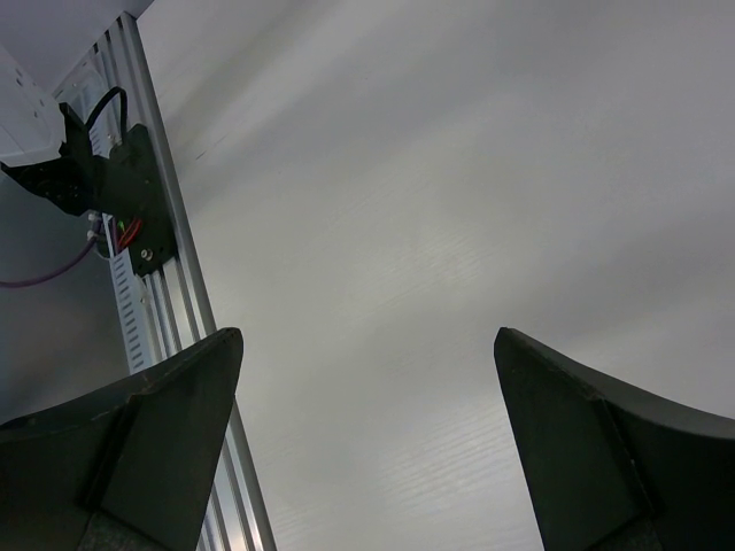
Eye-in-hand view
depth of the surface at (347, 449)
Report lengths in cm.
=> 37.5 centimeters
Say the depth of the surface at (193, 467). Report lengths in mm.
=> 111 millimeters
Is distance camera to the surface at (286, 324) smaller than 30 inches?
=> yes
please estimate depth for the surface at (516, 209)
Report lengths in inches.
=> 13.3 inches
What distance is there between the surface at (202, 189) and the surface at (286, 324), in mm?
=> 202 millimeters
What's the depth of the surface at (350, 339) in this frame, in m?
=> 0.389 meters
